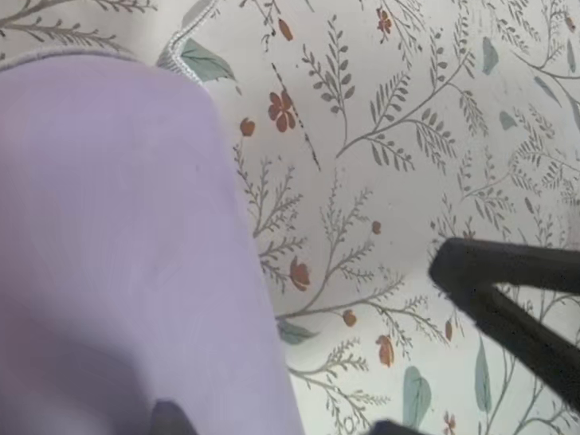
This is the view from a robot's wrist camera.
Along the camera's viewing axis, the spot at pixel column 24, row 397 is 82 mm out.
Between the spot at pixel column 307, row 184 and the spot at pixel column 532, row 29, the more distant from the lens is the spot at pixel column 532, row 29.
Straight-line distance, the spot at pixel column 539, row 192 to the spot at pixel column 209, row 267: 338 mm.
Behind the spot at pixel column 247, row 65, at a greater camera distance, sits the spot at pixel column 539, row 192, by 199 mm.
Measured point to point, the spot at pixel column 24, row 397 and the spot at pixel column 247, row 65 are 163 mm apart.
